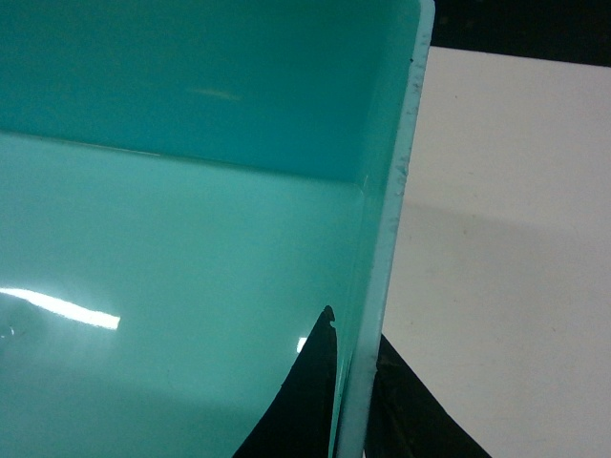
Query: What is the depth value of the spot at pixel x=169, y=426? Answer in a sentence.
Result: Looking through the camera, the spot at pixel x=169, y=426 is about 16 cm away.
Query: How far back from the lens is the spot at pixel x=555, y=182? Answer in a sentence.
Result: In this image, the depth of the spot at pixel x=555, y=182 is roughly 22 cm.
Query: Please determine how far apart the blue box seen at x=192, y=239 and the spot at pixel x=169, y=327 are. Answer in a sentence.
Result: Measured point to point, the blue box seen at x=192, y=239 and the spot at pixel x=169, y=327 are 4 cm apart.
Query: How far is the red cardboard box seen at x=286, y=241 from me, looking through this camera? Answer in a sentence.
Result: I don't see a red cardboard box.
